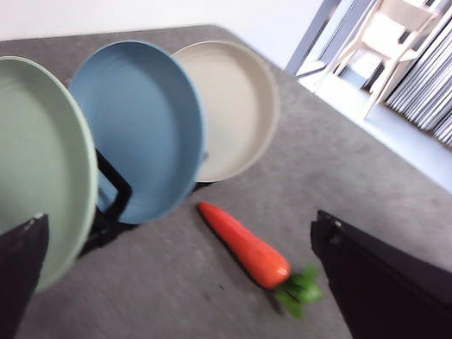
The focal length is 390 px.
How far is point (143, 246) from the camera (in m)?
0.47
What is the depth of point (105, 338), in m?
0.37
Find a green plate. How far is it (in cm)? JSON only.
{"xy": [15, 146], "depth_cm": 37.3}
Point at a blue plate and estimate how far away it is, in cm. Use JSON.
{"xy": [136, 97], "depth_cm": 45.9}
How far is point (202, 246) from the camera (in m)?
0.50
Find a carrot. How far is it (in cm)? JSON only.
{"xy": [268, 268], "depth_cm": 45.8}
